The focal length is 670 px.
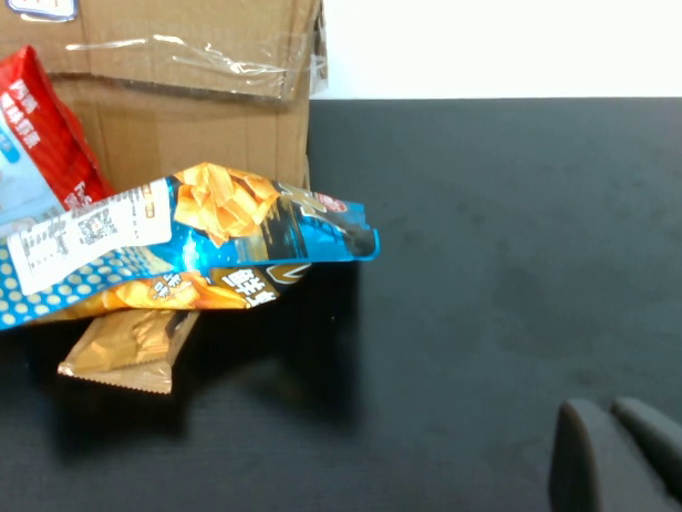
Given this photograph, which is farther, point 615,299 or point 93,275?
point 615,299

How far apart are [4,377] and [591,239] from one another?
0.394m

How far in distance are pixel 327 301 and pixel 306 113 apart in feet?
0.401

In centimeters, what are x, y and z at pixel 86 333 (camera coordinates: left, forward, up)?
(14.4, 38.1, -4.4)

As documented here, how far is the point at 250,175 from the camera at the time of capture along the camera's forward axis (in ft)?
1.265

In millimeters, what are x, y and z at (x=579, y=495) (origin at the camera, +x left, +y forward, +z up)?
(-36, 101, -36)

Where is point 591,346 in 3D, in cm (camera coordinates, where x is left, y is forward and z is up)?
(-15.3, 41.3, -5.5)

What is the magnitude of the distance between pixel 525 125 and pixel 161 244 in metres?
0.368

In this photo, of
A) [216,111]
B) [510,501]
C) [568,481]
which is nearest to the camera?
[568,481]

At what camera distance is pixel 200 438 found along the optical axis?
13.92 inches

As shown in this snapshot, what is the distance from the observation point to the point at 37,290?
1.127 ft

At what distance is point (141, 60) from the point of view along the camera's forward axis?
1.304 ft

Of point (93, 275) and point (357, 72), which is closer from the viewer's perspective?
point (93, 275)

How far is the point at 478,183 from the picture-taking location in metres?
0.535

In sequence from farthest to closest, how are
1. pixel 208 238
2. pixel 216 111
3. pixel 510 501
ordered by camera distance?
pixel 216 111
pixel 208 238
pixel 510 501

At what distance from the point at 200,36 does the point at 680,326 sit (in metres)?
0.343

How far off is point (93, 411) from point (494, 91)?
46.2 centimetres

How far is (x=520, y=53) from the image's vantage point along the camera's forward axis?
62.2 centimetres

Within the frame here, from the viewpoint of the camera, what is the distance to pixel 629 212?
0.516m

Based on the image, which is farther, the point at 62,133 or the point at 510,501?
the point at 62,133

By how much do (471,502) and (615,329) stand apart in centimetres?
16.0

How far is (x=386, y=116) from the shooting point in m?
0.605

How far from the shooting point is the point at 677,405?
0.383 meters
